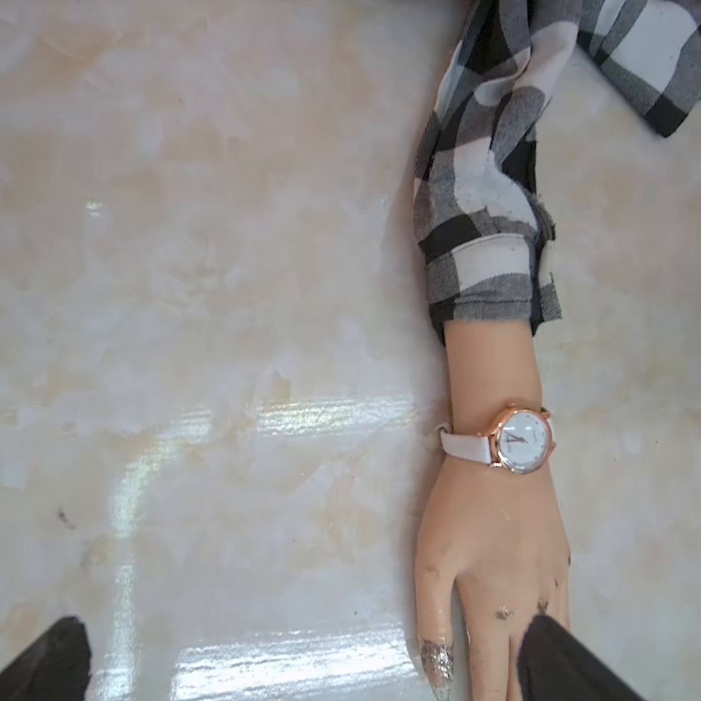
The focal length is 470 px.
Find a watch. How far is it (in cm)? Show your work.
Location: (517, 444)
Edges: (441, 440), (554, 440)
Apparent size = 554 - 441 = 113 px
Real size ~ 5.3 cm
Distance from the camera = focal length * real size / apparent size = 470 * 5.3 / 113 = 22.0 cm
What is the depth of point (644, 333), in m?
0.30
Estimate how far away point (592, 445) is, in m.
0.28
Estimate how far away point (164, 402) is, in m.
0.25
